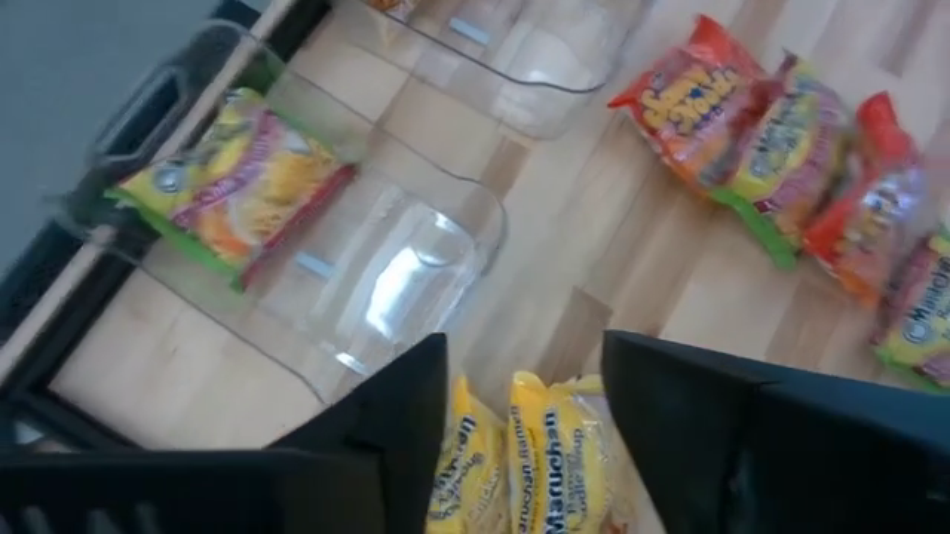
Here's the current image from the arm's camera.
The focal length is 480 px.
1. Is the statement 'the orange packet located at [693, 103] is to the left of the gripper, as the camera sees it' false or true? Return JSON.
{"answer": "false"}
2. Sorting by position in the frame with the highest in the image listed first, which of the orange packet located at [693, 103] or the yellow Creamy Chicken packet located at [561, 453] comes first? Return JSON.
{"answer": "the orange packet"}
